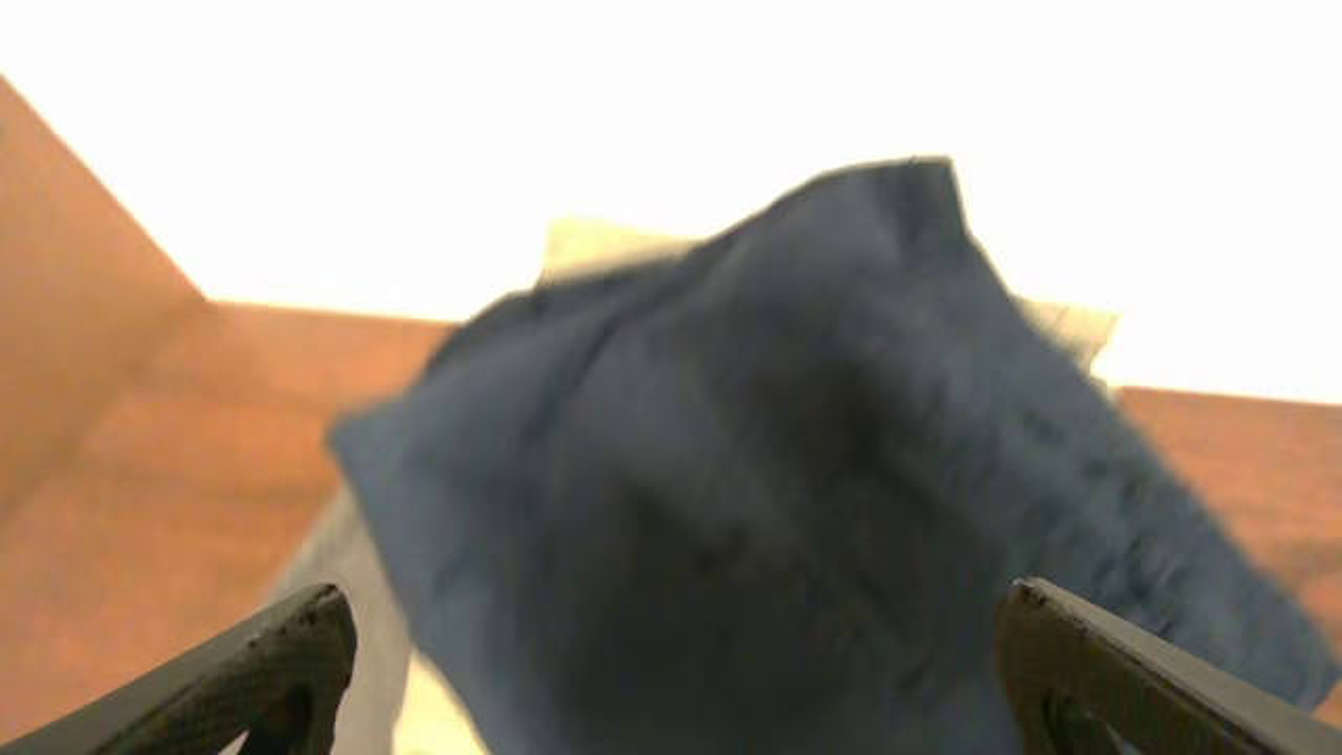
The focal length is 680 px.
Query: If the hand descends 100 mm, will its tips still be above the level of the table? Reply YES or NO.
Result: YES
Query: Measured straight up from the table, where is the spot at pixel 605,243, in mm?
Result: 94 mm
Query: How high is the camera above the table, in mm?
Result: 290 mm
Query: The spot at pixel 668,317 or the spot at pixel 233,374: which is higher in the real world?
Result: the spot at pixel 668,317
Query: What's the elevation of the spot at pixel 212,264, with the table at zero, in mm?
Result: 38 mm
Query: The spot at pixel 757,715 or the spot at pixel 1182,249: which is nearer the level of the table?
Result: the spot at pixel 757,715
